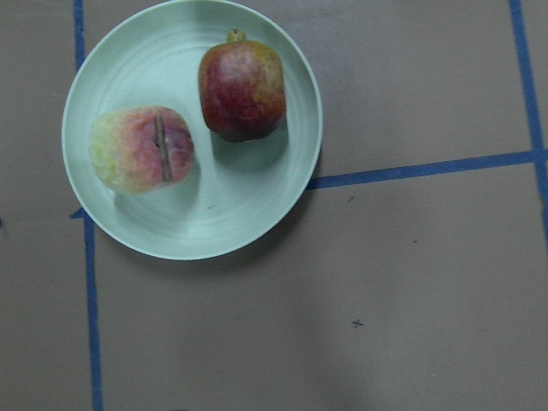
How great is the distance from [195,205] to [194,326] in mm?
109

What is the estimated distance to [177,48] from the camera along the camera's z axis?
36.8 cm

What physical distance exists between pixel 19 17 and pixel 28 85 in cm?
7.3

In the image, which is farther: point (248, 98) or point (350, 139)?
point (350, 139)

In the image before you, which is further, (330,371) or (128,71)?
(128,71)

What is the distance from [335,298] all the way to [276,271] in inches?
2.21

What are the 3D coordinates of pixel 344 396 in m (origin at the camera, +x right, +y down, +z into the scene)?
(0.059, 0.164, 0.336)

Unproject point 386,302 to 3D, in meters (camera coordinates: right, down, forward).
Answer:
(0.095, 0.084, 0.339)

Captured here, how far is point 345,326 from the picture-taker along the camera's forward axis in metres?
0.341

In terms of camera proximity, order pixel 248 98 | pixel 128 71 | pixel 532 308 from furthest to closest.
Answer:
pixel 128 71
pixel 532 308
pixel 248 98

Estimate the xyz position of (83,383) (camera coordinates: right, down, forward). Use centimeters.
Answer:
(-17.5, 16.4, 36.1)

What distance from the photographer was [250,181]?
353mm

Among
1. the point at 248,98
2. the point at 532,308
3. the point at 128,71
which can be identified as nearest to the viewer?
the point at 248,98

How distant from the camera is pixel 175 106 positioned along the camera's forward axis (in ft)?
1.203

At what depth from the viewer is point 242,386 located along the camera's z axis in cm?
34.6

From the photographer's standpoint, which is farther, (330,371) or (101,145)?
(330,371)

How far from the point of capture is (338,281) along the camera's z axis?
344 mm

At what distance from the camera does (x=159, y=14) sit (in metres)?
0.353

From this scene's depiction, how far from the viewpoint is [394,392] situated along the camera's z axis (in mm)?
332

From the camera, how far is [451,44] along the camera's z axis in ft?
1.147

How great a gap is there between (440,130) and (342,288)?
0.162 meters

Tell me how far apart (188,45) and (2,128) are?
0.670 feet

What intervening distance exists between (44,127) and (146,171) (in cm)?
16.5
